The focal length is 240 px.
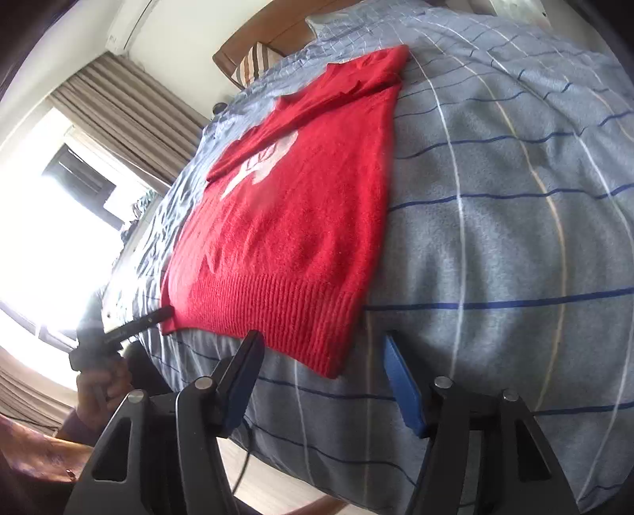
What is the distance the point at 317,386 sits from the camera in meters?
0.12

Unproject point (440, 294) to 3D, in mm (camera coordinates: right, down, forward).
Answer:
(49, 9, 90)

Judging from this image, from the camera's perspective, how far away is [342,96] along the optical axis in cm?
21.4

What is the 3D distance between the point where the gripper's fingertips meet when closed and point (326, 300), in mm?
24

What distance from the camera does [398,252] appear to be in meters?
0.11

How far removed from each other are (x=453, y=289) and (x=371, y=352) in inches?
1.88

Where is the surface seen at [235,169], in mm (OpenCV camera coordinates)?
(-120, -146, 311)

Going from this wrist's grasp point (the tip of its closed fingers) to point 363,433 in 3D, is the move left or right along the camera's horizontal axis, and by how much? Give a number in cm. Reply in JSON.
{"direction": "right", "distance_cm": 2.0}

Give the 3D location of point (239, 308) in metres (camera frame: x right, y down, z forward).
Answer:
(-0.054, 0.024, 0.157)

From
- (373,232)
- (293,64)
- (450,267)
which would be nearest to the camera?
(450,267)

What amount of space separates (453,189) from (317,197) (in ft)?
0.27

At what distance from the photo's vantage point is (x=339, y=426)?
0.11 m

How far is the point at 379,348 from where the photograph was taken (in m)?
0.11

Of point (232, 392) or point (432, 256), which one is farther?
point (432, 256)

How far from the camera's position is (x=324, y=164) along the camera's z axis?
165 millimetres

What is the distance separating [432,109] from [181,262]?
30.4 centimetres

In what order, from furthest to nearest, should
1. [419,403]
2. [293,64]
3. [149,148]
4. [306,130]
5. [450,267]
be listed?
[149,148], [293,64], [306,130], [450,267], [419,403]

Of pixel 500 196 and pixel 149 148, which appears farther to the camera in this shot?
pixel 149 148

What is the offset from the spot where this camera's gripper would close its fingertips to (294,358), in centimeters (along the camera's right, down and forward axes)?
(-1.6, 1.1, 0.0)

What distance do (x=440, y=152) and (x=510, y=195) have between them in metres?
0.05

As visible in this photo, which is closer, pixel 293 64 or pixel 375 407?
pixel 375 407

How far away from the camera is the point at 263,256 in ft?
0.52

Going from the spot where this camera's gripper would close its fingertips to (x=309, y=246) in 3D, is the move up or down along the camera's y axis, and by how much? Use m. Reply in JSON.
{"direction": "up", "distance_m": 0.051}

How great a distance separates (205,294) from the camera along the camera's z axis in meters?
0.19

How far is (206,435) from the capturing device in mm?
50

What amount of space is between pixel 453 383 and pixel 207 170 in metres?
0.65

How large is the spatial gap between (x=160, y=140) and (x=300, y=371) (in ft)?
8.14
